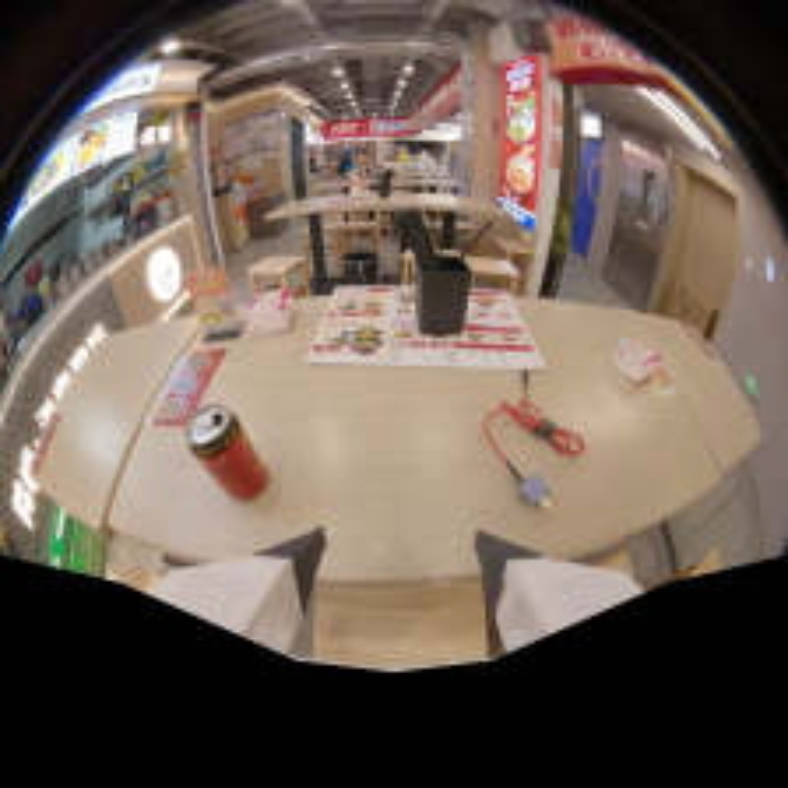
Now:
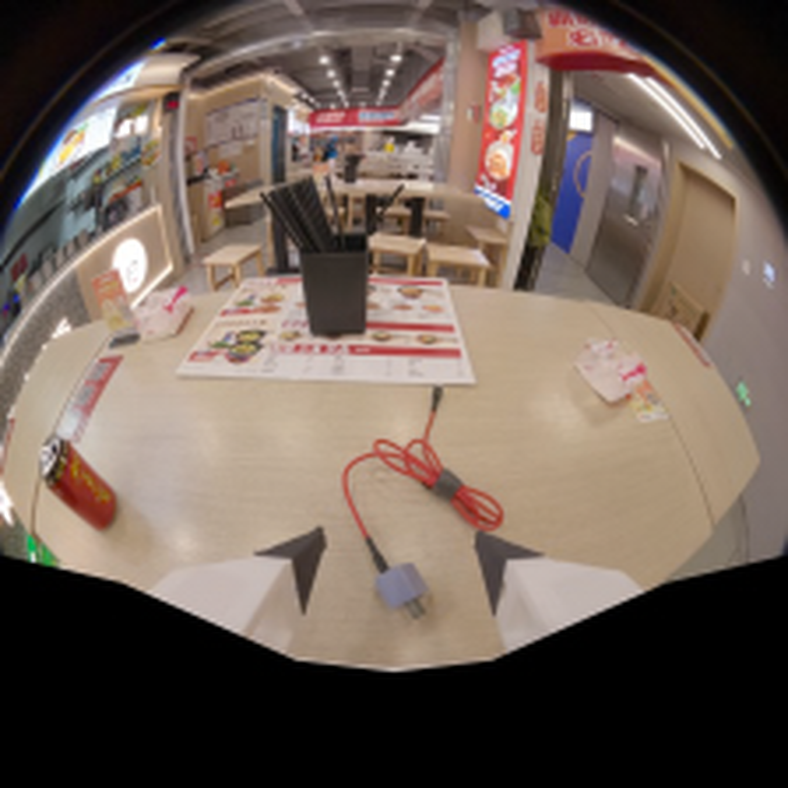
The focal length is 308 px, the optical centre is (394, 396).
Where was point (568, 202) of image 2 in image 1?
[583, 209]
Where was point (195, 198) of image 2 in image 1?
[221, 210]
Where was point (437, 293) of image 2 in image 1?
[504, 303]
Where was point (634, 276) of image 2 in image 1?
[648, 279]
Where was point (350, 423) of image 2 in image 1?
[472, 395]
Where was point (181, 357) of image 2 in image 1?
[304, 349]
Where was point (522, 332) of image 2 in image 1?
[570, 333]
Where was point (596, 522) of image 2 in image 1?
[636, 458]
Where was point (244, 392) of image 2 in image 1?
[380, 375]
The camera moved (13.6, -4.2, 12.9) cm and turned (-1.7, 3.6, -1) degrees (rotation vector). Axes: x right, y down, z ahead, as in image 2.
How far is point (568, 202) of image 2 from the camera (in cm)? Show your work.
In image 1: (583, 209)
Lens distortion: too large to triangulate
Estimated depth: about 292.9 cm
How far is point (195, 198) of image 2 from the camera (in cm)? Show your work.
In image 1: (221, 210)
Lens distortion: too large to triangulate
Estimated depth: about 270.7 cm
